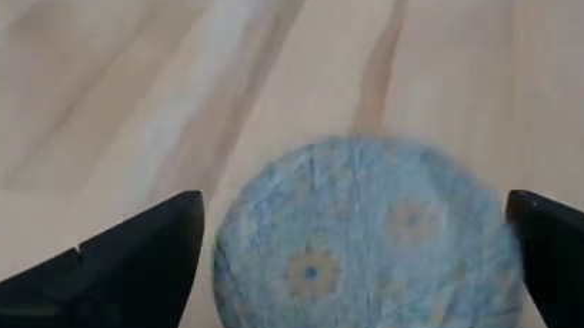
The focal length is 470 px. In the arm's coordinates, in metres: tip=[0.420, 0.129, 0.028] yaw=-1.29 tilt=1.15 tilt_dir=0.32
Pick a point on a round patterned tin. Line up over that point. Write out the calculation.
Round patterned tin: at (370, 255)
Spot straight below the gripper: (352, 209)
Error right in the image ≈ 0.002 m
Error up in the image ≈ -0.020 m
Image right, in the arm's axes = (cos(yaw), sin(yaw)) = (cos(-1.29), sin(-1.29)) = (0.277, -0.961)
Image up, in the arm's axes = (-sin(yaw), cos(yaw)) = (0.961, 0.277)
Move = error right · image right + error up · image up = 0.002 · (0.277, -0.961) + (-0.020) · (0.961, 0.277) = (-0.019, -0.007) m
Goal = tip + move = (0.420, 0.129) + (-0.019, -0.007) = (0.401, 0.122) m
Length of the move = √((-0.019)² + (-0.007)²) = 0.02025 m
Lined up already (within 0.02 m)? 0.02025 ≥ 0.02, so no
